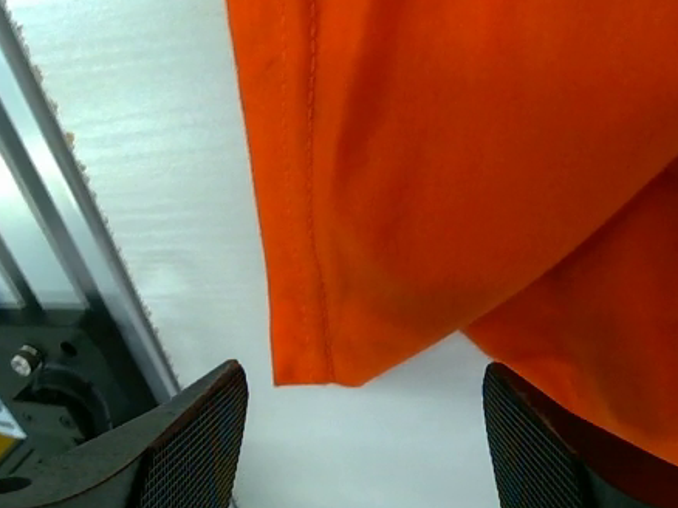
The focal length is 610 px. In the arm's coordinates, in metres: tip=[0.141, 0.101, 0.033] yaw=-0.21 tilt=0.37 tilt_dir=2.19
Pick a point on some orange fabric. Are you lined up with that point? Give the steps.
Orange fabric: at (575, 147)
Going straight down, the gripper lands at: (377, 336)
Error right in the picture ≈ 0.039 m
Error up in the picture ≈ 0.061 m
Picture right, in the arm's axes = (cos(yaw), sin(yaw)) = (cos(-0.21), sin(-0.21)) = (0.978, -0.208)
Picture up, in the arm's axes = (-sin(yaw), cos(yaw)) = (0.208, 0.978)
Move = error right × picture right + error up × picture up = 0.039 × (0.978, -0.208) + 0.061 × (0.208, 0.978) = (0.051, 0.052) m
Goal = tip + move = (0.141, 0.101) + (0.051, 0.052) = (0.192, 0.153) m
Distance to move = √(0.051² + 0.052²) = 0.073 m
Lined up (within 0.02 m)? 0.073 ≥ 0.02, so no
